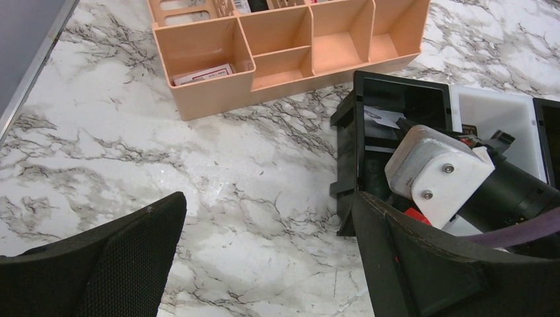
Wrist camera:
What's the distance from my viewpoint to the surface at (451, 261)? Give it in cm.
It's 6.5cm away.

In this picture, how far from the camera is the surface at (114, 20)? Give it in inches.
Maybe 13.9in.

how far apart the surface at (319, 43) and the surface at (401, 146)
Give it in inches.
They're about 9.3in apart.

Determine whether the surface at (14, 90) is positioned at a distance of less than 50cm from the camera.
Yep.

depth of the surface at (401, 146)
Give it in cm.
It's about 18.9cm away.

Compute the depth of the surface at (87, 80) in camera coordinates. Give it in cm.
It's roughly 33.1cm from the lens.

